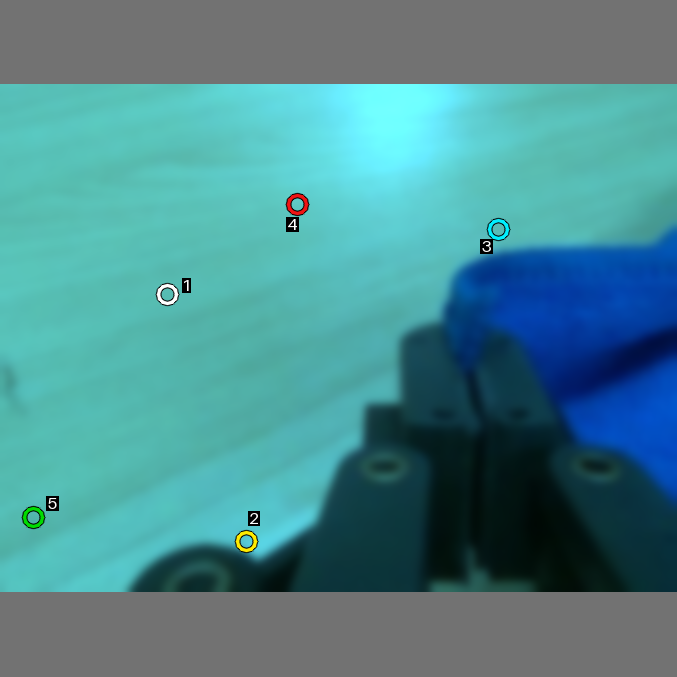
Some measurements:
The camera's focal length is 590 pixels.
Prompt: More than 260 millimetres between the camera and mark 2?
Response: no

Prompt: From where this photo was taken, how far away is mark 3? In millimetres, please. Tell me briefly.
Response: Maybe 189 millimetres.

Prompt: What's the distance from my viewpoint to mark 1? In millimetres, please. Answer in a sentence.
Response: Its depth is about 170 millimetres.

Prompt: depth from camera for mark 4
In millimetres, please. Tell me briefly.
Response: Close to 192 millimetres.

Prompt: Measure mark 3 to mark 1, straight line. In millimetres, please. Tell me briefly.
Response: Approximately 105 millimetres.

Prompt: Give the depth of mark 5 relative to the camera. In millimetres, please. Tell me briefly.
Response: 134 millimetres from the camera.

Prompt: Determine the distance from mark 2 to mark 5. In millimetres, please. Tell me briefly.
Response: Best guess: 46 millimetres.

